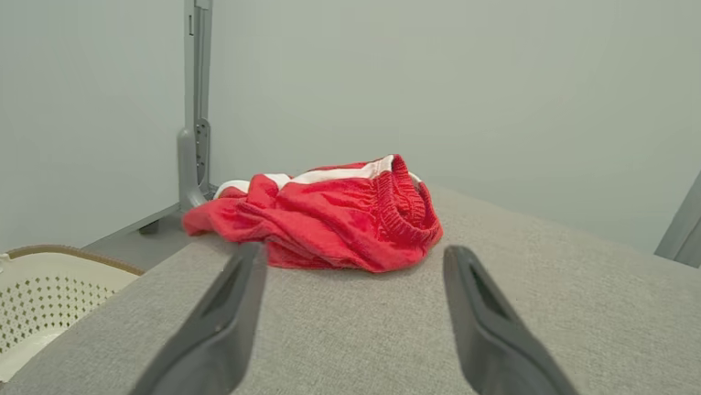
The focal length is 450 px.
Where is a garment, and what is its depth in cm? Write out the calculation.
Location: (328, 214)
Opposite edges: (222, 238), (432, 207)
Span in pixels = √((432 − 222)² + (238 − 207)²) = 212 px
Actual span ≈ 18.7 cm
Depth = focal length × actual span / span in pixels = 450 × 18.7 / 212 = 39.7 cm
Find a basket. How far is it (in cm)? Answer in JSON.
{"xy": [16, 323], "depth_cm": 66.0}
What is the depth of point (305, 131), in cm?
96.2
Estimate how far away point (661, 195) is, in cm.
73.8
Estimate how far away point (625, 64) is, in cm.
69.1
